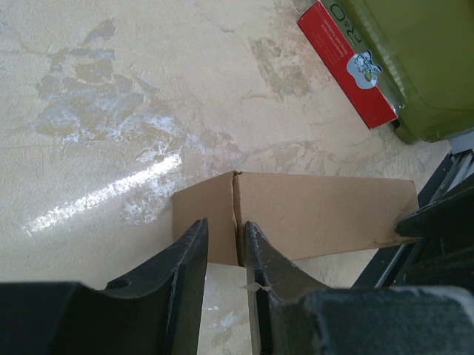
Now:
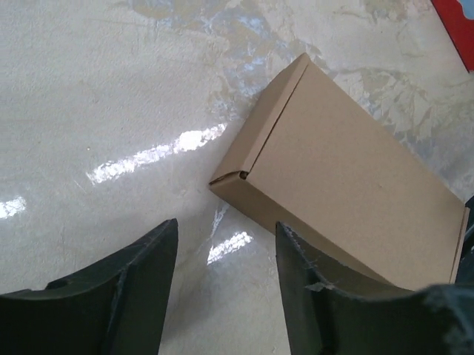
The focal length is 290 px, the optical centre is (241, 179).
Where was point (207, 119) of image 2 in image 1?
[122, 226]
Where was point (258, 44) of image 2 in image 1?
[170, 141]
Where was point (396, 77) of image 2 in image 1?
[306, 146]
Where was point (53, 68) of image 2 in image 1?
out of view
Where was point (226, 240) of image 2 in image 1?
hidden
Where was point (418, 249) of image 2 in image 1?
hidden
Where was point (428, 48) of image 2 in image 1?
[332, 114]
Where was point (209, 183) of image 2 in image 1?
hidden
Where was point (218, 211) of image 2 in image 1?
hidden
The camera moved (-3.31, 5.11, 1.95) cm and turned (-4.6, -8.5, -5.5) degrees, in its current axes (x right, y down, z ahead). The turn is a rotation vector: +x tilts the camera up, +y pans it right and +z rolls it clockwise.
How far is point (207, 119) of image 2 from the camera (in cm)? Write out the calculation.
Same point in image 1: (122, 226)
Lens distortion: small
Corrected for the turn = (122, 226) rotated by (4.6, 8.5, 5.5) degrees = (168, 192)
Parallax in y = 192 - 119 = 73 px
Pixels from centre = 192 - 179 = 13 px
Depth = (focal length · move down - pixels from centre · move ahead) / parallax = (290 · 5.11 - 13 · 1.95) / 73 = (1481.9 - 25.35) / 73 = 1456.55 / 73 = 20.0 cm
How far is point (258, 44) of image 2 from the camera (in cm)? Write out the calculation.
Same point in image 1: (170, 141)
Lens distortion: small
Corrected for the turn = (170, 141) rotated by (4.6, 8.5, 5.5) degrees = (219, 114)
Parallax in y = 114 - 44 = 70 px
Pixels from centre = 114 - 179 = -65 px
Depth = (focal length · move down - pixels from centre · move ahead) / parallax = (290 · 5.11 - (-65) · 1.95) / 70 = (1481.9 - (-126.75)) / 70 = 1608.65 / 70 = 23.0 cm
